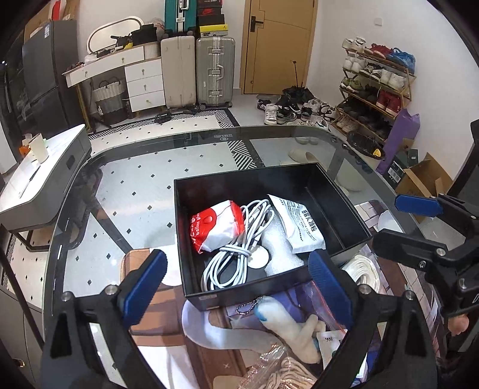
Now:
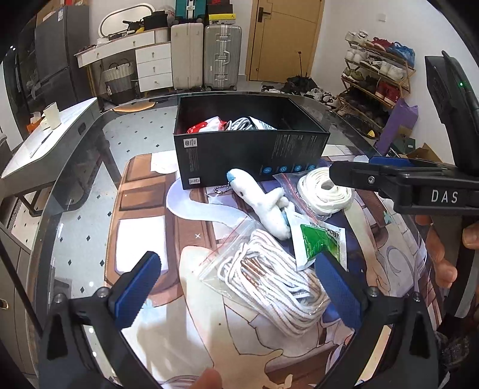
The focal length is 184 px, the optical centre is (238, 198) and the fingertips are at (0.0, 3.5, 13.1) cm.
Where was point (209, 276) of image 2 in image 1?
out of view
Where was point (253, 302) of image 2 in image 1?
out of view
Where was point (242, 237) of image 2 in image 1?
[273, 366]
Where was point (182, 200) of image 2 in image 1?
[200, 325]
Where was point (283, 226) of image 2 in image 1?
[314, 356]
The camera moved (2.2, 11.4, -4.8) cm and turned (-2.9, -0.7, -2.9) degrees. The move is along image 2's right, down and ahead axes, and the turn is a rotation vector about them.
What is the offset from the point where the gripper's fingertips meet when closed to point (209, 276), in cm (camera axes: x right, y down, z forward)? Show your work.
In image 1: out of view, so can't triangulate
Depth by eye ~ 14.8 cm
Right of the camera ~ -2.5 cm
Down from the camera ~ 6.8 cm
Offset = (right, down, depth) - fingertips = (-2.5, 6.8, 14.8) - (0.0, 3.5, 13.1) = (-2.5, 3.3, 1.7) cm
Would the fingertips close on that exact spot? no
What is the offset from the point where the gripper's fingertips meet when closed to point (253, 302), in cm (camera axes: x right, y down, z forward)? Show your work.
In image 1: out of view, so can't triangulate
Depth by eye ~ 13.0 cm
Right of the camera ~ 1.2 cm
Down from the camera ~ 8.3 cm
Offset = (right, down, depth) - fingertips = (1.2, 8.3, 13.0) - (0.0, 3.5, 13.1) = (1.2, 4.8, -0.1) cm
Would the fingertips close on that exact spot? no
